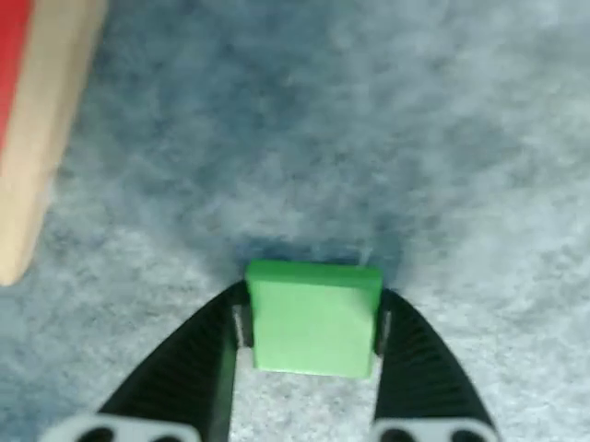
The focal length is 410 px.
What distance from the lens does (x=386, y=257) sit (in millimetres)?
112

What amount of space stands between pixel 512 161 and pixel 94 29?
95 mm

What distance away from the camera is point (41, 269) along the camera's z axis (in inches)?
4.84

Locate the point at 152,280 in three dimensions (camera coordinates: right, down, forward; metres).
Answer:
(-0.045, 0.017, 0.122)

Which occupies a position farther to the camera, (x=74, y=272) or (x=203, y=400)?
(x=74, y=272)

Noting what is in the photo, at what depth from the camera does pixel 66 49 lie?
3.33 inches

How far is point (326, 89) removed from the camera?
3.67 inches

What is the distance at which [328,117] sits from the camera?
0.096 meters

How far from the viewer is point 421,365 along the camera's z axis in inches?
3.58

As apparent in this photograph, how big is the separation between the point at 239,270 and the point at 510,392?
9.3cm

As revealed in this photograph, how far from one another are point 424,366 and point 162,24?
9.3 cm

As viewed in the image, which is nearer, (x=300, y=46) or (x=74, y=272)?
(x=300, y=46)

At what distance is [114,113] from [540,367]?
0.453ft

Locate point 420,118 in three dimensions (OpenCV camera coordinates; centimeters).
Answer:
(2.6, -2.3, 9.4)

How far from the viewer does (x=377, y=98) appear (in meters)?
0.093

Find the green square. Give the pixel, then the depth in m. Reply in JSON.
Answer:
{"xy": [313, 317], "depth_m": 0.111}

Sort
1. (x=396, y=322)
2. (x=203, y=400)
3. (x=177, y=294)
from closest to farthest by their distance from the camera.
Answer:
(x=203, y=400)
(x=396, y=322)
(x=177, y=294)

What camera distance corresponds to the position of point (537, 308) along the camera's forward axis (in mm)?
116
